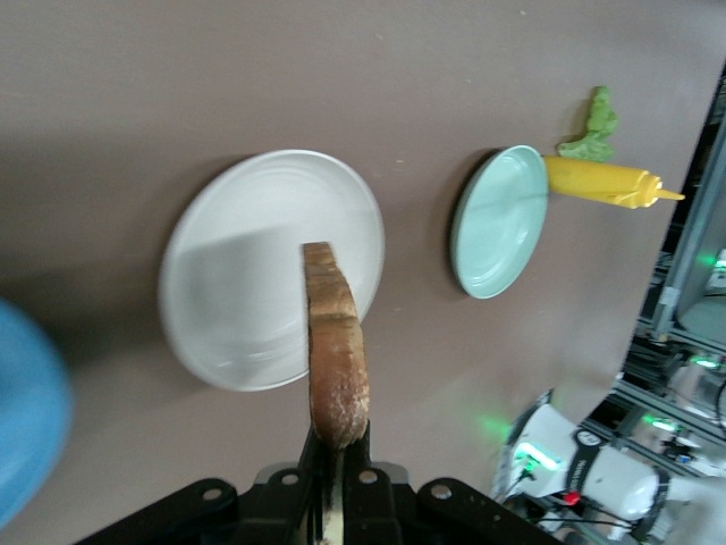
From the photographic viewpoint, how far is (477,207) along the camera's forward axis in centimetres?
54.3

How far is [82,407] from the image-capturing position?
301 millimetres

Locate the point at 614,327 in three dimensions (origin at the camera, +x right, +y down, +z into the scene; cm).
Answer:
(72.1, 14.6, 127.2)

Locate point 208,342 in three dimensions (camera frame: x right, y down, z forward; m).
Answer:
(-0.122, 0.050, 0.337)

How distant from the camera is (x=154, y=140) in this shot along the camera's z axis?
0.280 m

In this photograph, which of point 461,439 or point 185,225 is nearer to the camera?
point 185,225

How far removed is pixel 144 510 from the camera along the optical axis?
0.103 metres

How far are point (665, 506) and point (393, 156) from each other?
86.0 cm

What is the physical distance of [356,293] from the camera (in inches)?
16.90

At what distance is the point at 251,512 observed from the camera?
9.9 centimetres

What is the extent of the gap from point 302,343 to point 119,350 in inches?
5.96

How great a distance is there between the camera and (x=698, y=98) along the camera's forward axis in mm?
1103

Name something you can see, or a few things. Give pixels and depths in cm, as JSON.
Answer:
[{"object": "slice", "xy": [338, 365], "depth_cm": 14.5}]

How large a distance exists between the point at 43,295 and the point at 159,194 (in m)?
0.092

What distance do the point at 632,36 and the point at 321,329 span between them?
0.827 metres

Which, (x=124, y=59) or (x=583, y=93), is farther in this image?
(x=583, y=93)

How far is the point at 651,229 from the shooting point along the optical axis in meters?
1.211
